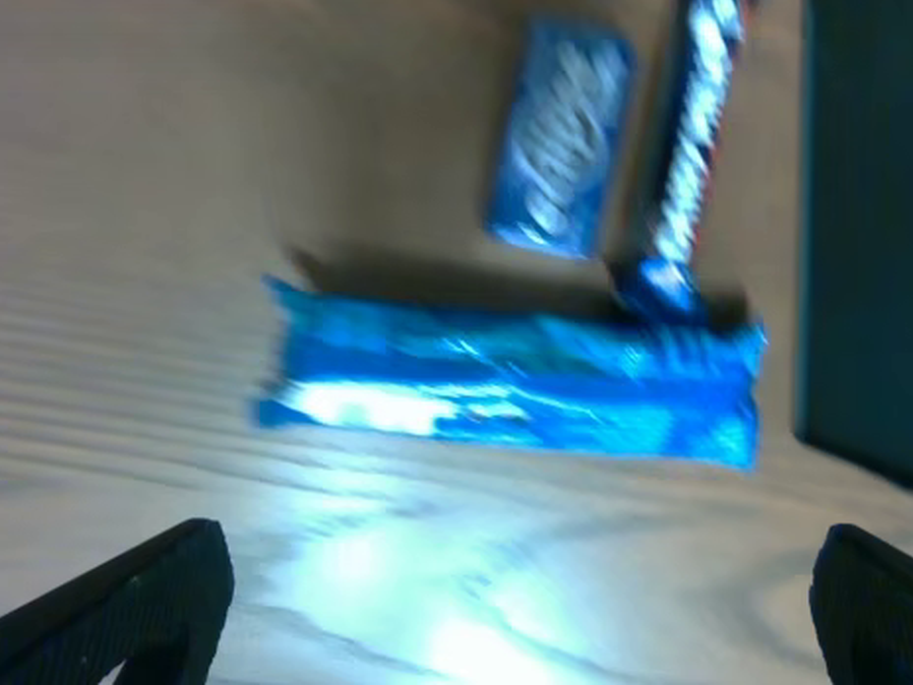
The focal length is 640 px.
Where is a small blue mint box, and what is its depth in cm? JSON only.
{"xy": [565, 123], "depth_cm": 21.9}
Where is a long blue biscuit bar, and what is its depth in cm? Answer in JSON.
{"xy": [532, 380], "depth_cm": 20.6}
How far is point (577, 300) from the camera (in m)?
0.248
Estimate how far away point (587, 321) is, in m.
0.225
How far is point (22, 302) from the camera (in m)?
0.221
